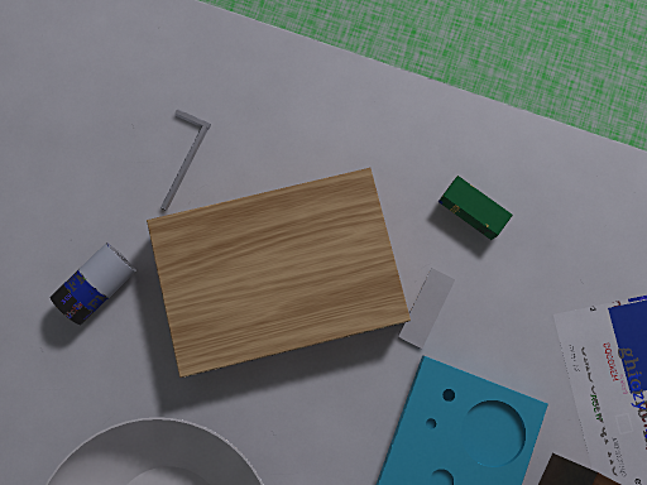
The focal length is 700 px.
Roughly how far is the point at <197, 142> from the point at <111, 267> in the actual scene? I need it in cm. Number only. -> 12.8
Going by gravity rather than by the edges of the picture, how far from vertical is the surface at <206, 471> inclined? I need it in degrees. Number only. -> 58
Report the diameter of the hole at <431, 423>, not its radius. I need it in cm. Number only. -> 0.8
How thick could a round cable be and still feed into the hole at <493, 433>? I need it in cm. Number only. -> 5.2
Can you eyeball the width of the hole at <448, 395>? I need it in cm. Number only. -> 1.0
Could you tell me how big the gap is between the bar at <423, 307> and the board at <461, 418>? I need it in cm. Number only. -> 0.5
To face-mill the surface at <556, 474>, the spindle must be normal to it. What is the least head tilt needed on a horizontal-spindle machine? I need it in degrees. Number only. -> 0
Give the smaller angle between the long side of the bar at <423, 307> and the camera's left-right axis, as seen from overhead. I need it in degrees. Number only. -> 63
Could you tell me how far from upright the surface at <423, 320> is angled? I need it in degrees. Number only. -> 90
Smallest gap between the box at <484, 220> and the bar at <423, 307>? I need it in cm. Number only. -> 4.6
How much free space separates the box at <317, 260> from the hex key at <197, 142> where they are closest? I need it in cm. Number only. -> 1.2
